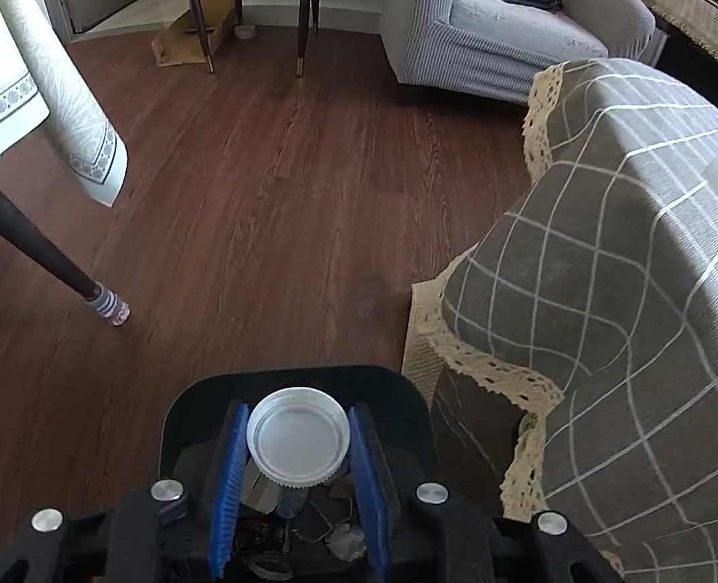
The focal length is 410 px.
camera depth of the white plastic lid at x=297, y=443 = 117 mm
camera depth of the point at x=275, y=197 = 827 mm
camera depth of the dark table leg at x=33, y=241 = 405 mm
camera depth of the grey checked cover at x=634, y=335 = 167 mm
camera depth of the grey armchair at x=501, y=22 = 790 mm
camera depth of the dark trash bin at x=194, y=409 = 328 mm
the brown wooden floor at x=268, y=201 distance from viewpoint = 818 mm
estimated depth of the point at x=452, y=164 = 957 mm
